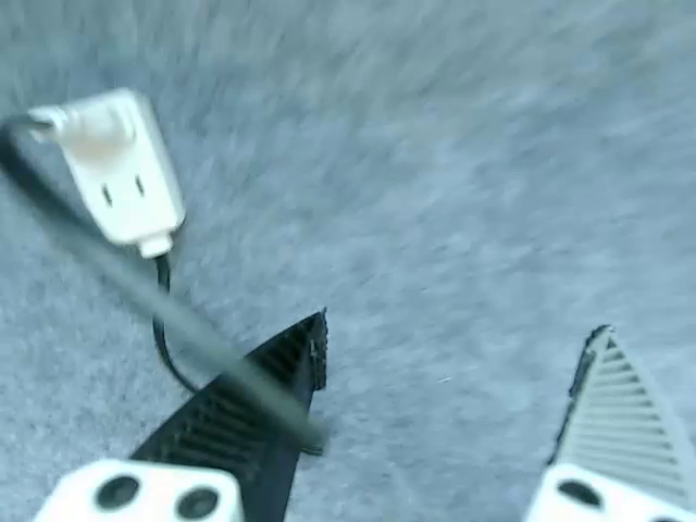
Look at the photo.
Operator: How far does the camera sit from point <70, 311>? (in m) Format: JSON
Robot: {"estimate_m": 0.220}
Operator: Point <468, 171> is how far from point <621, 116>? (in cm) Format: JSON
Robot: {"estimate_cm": 5.1}
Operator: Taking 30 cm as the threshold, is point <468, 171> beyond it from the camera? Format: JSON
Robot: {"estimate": false}
